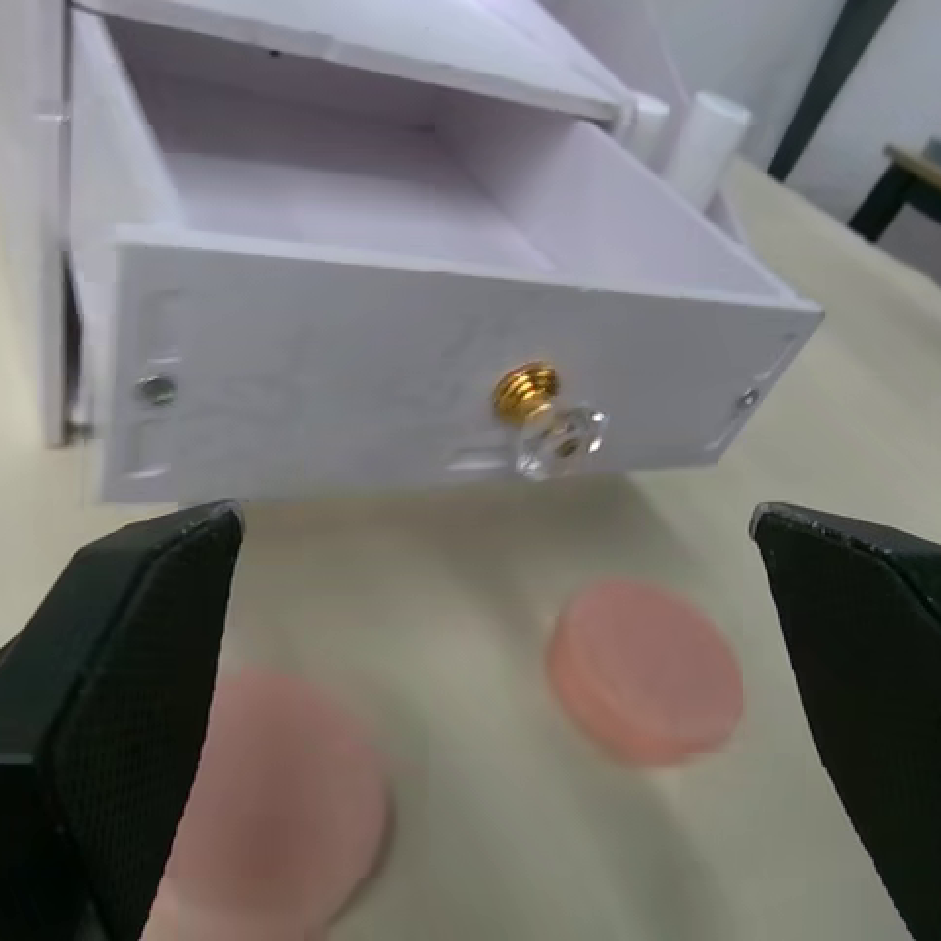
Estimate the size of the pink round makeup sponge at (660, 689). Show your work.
Real span ≈ 5.3 cm
Opposite edges: (571, 600), (718, 747)
Span in the image = √((718 − 571)² + (747 − 600)²) = 208 px
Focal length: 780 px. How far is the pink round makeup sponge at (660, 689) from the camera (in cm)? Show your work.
Depth = focal length × real span / span in the image = 780 × 5.3 / 208 = 19.9 cm
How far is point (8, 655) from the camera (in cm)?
6.3
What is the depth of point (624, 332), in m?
0.150
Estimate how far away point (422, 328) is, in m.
0.128
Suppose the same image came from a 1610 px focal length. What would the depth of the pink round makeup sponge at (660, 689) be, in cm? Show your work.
Depth = focal length × real span / span in the image = 1610 × 5.3 / 208 = 41.0 cm
